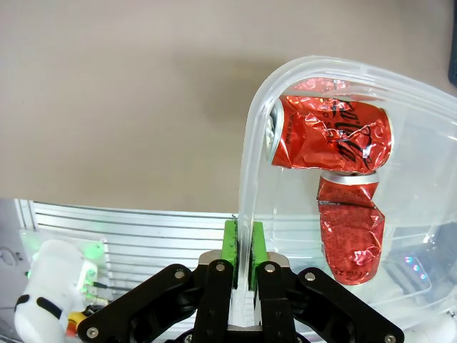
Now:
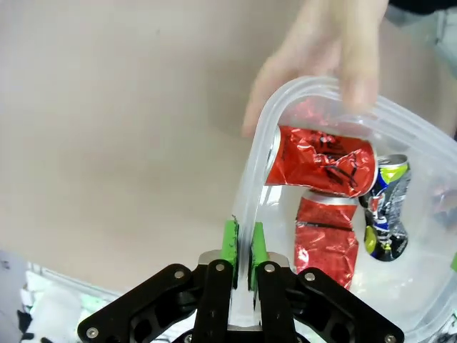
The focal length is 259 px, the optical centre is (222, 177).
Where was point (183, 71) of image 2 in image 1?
out of view
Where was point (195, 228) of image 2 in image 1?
[174, 85]
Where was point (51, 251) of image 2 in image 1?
[15, 153]
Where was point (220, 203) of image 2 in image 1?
[199, 51]
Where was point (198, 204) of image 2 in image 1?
[173, 55]
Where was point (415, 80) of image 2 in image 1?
out of view
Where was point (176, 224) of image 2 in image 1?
[150, 84]
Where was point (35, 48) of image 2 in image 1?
out of view
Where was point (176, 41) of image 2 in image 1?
out of view
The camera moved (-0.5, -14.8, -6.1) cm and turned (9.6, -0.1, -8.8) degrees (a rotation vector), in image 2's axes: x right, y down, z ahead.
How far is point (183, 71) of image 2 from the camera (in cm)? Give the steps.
In image 1: out of view, so can't triangulate
Depth by eye: about 33.3 cm
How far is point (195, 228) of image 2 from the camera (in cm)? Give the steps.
In image 1: (174, 85)
Lens distortion: too large to triangulate
Depth by eye: about 38.7 cm
